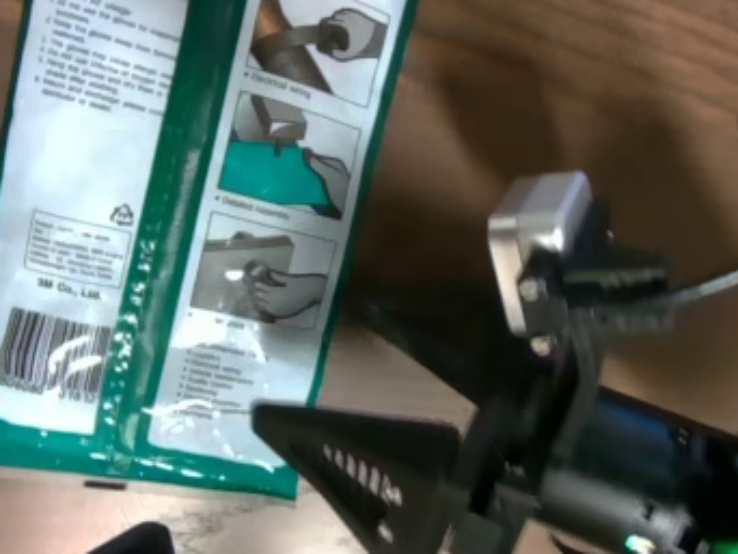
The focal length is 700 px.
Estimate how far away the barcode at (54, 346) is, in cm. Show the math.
Actual size ~ 3.0 cm
Opposite edges: (45, 393), (60, 319)
Size in pixels = sqrt((60 - 45)**2 + (393 - 319)**2) = 76 px
Distance from the camera = focal length * actual size / size in pixels = 700 * 3.0 / 76 = 27.6 cm
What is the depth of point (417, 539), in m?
0.218
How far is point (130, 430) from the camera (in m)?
0.280
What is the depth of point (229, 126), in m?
0.268
